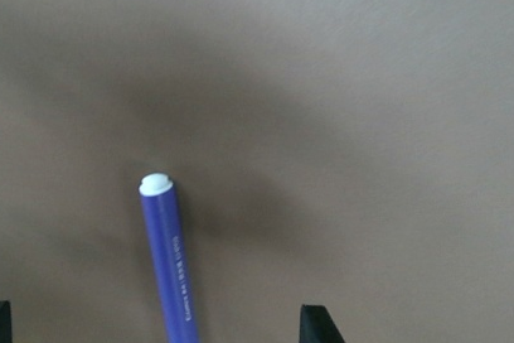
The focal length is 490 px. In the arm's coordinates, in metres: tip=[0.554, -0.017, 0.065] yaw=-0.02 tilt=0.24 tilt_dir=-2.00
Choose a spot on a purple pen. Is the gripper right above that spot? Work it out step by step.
Purple pen: at (160, 206)
Where the gripper would land: (178, 222)
Error right in the image ≈ -0.007 m
Error up in the image ≈ 0.010 m
Image right, in the arm's axes = (cos(yaw), sin(yaw)) = (cos(-0.02), sin(-0.02)) = (1.000, -0.020)
Image up, in the arm's axes = (-sin(yaw), cos(yaw)) = (0.020, 1.000)
Move = error right × image right + error up × image up = -0.007 × (1.000, -0.020) + 0.010 × (0.020, 1.000) = (-0.007, 0.010) m
Target = tip + move = (0.554, -0.017) + (-0.007, 0.010) = (0.547, -0.007) m
Distance to move = √((-0.007)² + 0.010²) = 0.012 m
Lined up (within 0.02 m)? 0.012 < 0.02, so yes
